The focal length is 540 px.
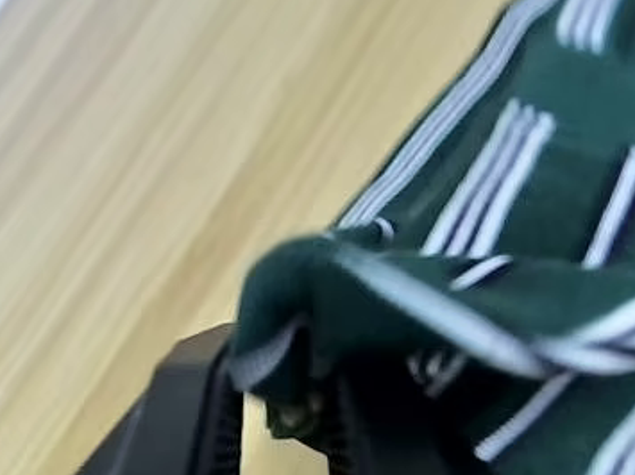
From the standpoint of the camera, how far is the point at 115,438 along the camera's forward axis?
0.06 m

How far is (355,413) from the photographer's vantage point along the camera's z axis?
0.07 metres

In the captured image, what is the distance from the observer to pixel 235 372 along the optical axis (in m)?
0.07

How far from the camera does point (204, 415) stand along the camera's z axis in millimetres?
64

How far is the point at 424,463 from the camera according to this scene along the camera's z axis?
0.06 m

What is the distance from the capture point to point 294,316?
0.07 m

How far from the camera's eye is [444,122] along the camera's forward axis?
0.21 metres

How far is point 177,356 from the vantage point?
0.08 m
